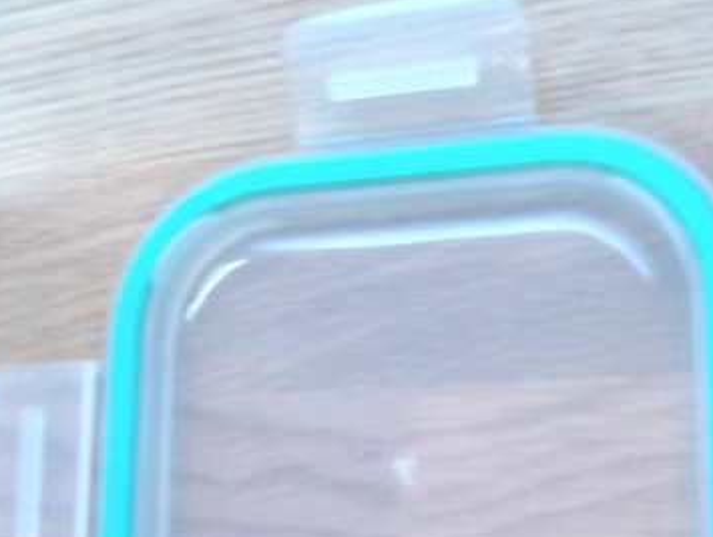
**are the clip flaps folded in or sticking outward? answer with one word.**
outward

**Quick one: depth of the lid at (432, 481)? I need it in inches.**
9.1 inches

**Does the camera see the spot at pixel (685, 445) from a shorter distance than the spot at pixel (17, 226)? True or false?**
True

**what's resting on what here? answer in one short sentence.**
a clear plastic lid with a teal seal is resting on a wood-grain surface.

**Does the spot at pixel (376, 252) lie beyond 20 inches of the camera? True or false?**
False

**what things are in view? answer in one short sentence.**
there's a clear lid with a teal seal and clip flaps, and a wood-grain surface.

